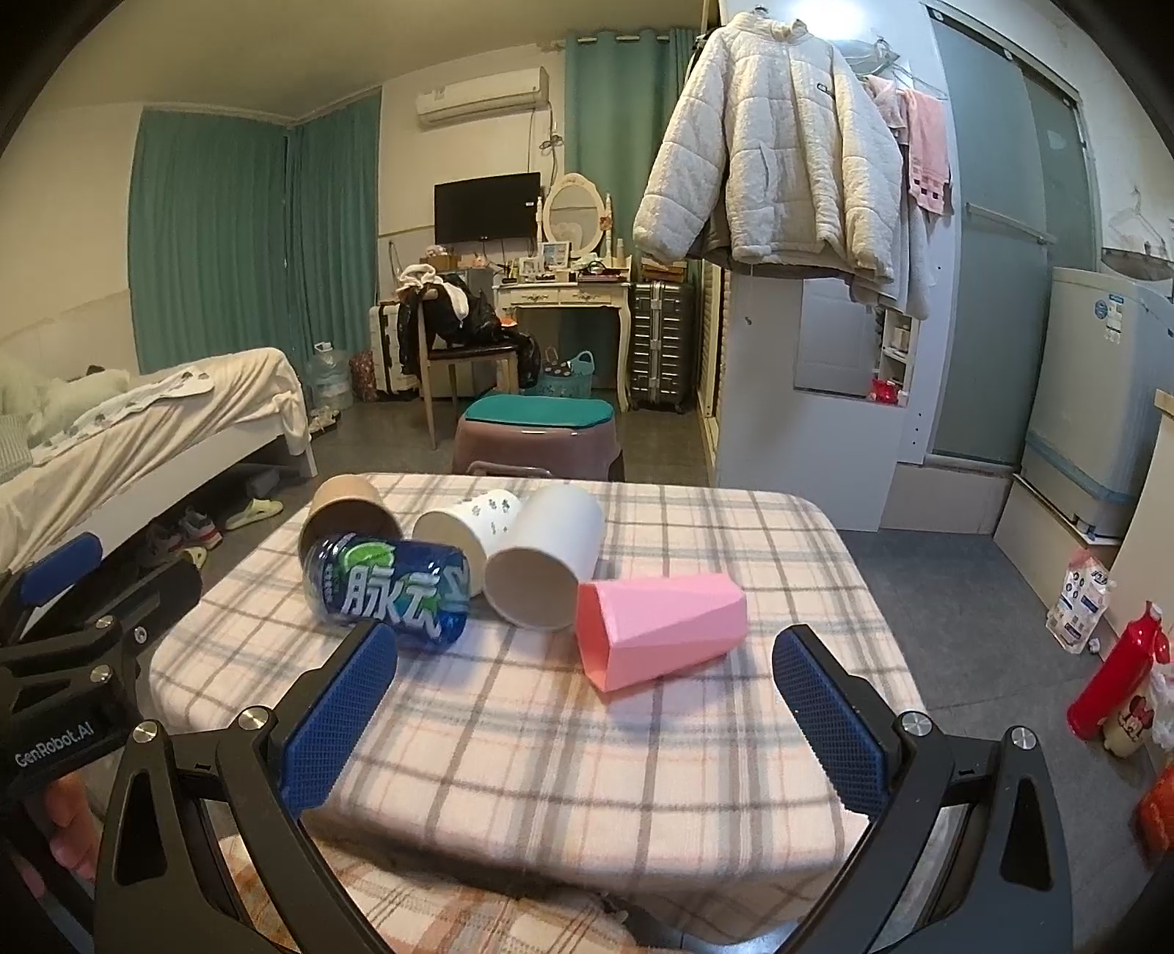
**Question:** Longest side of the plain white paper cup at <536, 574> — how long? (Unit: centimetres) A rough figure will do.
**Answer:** 11 cm

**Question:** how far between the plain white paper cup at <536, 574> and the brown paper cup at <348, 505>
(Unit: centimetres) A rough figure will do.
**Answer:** 15 cm

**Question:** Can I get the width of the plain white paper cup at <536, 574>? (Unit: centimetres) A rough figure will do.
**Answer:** 6 cm

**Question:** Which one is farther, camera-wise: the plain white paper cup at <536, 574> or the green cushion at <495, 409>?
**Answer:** the green cushion

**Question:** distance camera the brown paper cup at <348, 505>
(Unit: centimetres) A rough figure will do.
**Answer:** 31 cm

